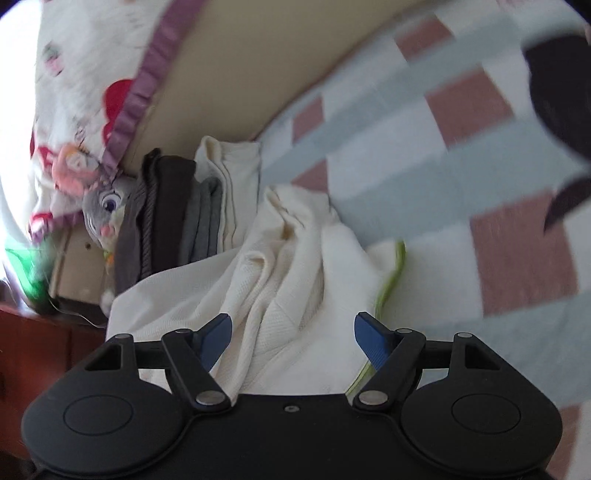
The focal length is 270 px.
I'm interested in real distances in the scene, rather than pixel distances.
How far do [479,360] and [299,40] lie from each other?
17.19 inches

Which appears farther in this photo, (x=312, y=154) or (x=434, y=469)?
(x=312, y=154)

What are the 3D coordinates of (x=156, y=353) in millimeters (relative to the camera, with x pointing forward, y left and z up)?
(83, 47, -34)

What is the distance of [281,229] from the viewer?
277 mm

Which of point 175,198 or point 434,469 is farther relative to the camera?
point 175,198

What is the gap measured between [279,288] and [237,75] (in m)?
0.370

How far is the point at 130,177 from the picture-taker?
0.626 m

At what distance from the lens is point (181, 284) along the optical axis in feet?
0.964

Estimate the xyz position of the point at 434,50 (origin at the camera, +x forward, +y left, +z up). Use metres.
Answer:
(0.204, -0.156, 0.226)

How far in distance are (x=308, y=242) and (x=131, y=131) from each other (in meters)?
0.491

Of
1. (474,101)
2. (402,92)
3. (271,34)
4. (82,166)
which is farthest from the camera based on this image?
(82,166)

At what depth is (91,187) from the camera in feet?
1.869

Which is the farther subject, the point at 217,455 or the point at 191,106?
the point at 191,106

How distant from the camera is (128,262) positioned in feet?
1.300

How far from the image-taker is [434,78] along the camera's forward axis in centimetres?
20.4

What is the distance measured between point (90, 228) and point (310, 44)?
0.672 meters

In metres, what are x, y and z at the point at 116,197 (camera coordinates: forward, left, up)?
(0.583, 0.444, 0.151)

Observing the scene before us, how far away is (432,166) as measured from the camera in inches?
7.81

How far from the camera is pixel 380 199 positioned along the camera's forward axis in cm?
23.7

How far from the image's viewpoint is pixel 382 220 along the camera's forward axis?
0.750 ft

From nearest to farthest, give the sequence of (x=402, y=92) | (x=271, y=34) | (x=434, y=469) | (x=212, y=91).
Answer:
(x=434, y=469) < (x=402, y=92) < (x=271, y=34) < (x=212, y=91)

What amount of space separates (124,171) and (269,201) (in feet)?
1.775

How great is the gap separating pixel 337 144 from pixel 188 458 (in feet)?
1.061
